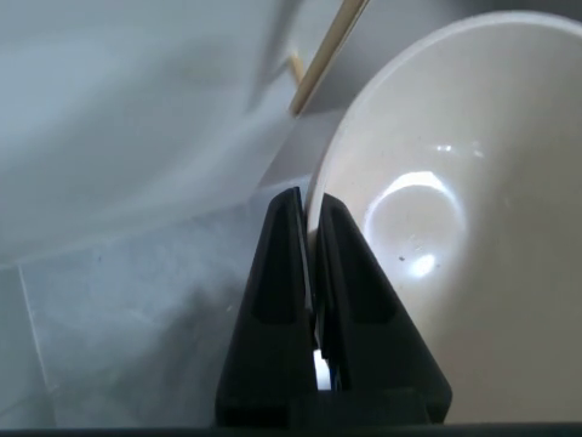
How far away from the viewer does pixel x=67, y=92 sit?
Approximately 0.254 m
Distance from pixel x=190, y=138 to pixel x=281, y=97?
Approximately 0.099 m
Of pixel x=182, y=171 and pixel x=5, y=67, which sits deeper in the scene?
Pixel x=182, y=171
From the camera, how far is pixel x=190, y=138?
Approximately 0.391 m
